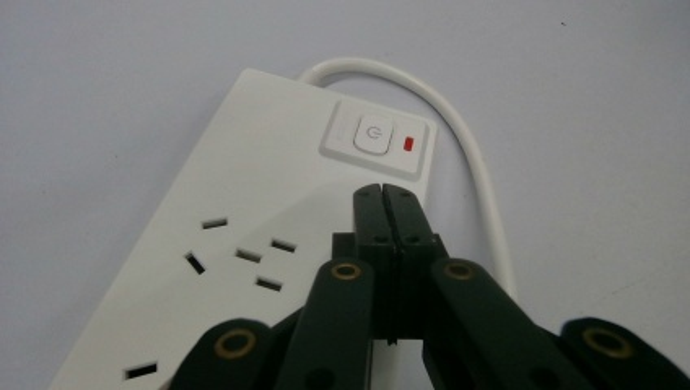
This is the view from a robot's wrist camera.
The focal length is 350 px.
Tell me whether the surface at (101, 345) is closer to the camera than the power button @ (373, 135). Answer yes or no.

Yes

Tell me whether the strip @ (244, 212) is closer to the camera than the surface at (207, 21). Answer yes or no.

Yes

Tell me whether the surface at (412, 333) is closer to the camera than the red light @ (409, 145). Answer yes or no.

Yes

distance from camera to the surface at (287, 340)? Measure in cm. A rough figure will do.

6 centimeters

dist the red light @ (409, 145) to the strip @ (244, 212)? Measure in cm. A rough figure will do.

7 centimeters

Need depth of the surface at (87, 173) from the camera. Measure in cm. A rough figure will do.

14 centimeters

